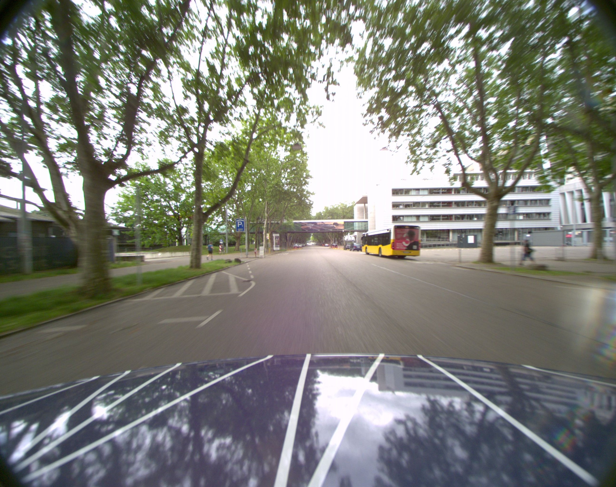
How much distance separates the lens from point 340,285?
8371 millimetres

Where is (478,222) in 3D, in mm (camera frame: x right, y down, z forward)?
(36932, -5027, 47326)

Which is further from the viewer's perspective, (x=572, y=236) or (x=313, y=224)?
(x=313, y=224)

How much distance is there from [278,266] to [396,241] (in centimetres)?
1039

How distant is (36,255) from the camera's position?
12.2 meters

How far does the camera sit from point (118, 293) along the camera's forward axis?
26.3 feet

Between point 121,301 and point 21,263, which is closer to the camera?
point 121,301

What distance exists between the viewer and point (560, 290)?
740 centimetres

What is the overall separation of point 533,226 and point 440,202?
815 inches

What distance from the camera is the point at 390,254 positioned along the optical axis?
1911cm

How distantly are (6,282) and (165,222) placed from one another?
25.5 meters

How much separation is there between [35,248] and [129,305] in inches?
429

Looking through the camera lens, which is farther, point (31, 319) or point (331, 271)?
point (331, 271)

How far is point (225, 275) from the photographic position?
504 inches

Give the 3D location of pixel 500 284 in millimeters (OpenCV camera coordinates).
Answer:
(7352, 1476, 8319)

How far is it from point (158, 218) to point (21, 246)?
744 inches

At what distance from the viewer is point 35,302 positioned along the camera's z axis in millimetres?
6578

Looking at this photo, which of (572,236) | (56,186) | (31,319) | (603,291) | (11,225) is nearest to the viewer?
(31,319)

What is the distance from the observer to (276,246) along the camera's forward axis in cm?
4797

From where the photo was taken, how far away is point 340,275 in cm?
1080

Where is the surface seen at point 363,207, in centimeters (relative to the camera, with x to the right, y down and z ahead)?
(1743, -1227, 7001)

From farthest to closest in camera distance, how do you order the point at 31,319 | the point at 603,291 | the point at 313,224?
the point at 313,224, the point at 603,291, the point at 31,319

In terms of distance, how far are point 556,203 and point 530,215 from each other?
4505 millimetres
